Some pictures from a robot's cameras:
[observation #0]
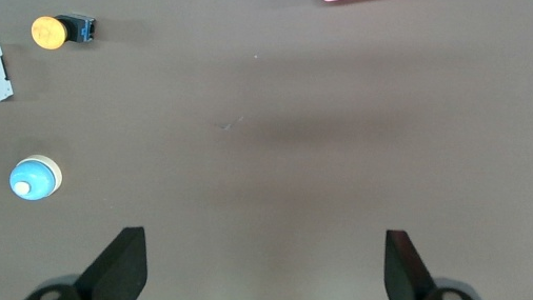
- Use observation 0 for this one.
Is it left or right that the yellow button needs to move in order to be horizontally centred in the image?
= right
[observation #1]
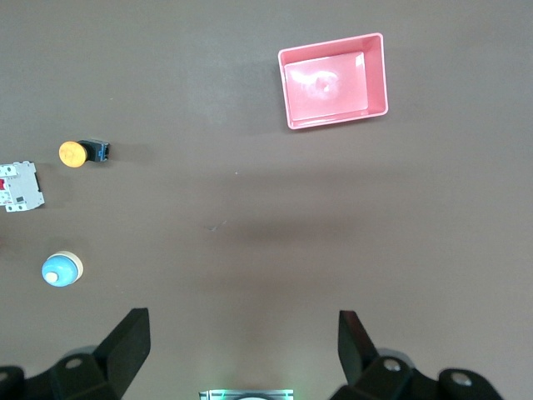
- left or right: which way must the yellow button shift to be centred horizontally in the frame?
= right
